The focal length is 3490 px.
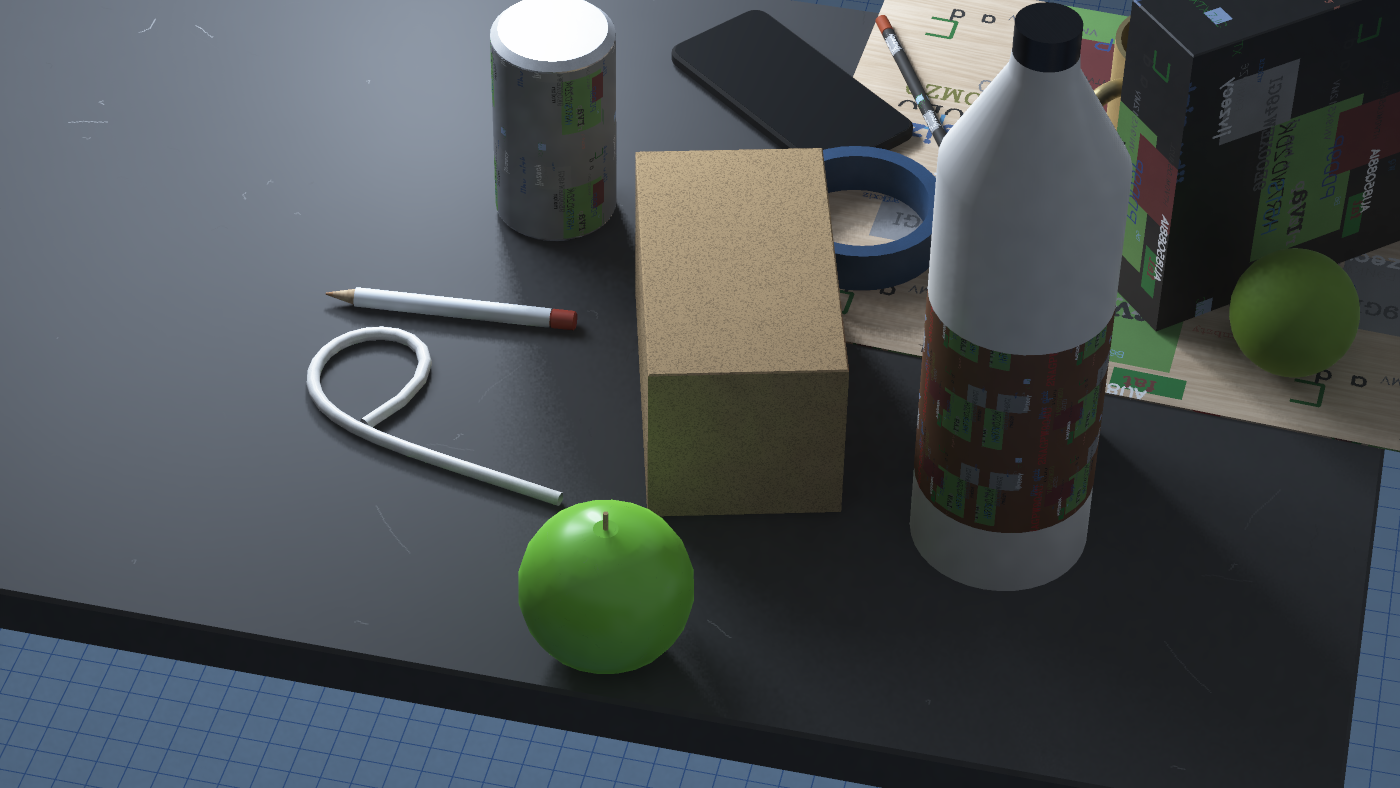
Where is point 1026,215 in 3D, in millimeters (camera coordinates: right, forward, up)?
(144, 1544, 79)

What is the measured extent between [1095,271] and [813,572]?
23.1 cm

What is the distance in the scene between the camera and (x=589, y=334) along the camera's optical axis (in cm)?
183.6

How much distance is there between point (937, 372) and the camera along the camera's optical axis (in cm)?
163.5

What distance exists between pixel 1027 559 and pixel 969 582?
0.03 metres

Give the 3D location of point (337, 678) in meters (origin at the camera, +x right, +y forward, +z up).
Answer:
(-0.174, 1.680, -0.137)

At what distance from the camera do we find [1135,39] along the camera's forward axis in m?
1.76

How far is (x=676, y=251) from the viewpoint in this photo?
173.7cm

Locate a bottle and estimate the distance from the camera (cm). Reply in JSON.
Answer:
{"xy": [1019, 316], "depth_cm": 158.1}

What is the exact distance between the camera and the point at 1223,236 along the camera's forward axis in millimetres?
1819

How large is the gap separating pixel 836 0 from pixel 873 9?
4.1 centimetres

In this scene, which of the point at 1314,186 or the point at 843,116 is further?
the point at 843,116

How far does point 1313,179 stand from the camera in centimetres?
182.6

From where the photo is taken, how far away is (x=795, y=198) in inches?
69.61

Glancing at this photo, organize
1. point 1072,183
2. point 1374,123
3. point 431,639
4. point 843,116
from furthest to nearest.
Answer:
point 843,116 → point 1374,123 → point 431,639 → point 1072,183

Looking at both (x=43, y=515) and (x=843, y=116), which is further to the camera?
(x=843, y=116)

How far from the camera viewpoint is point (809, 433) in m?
1.70

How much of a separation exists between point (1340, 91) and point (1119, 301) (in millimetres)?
164
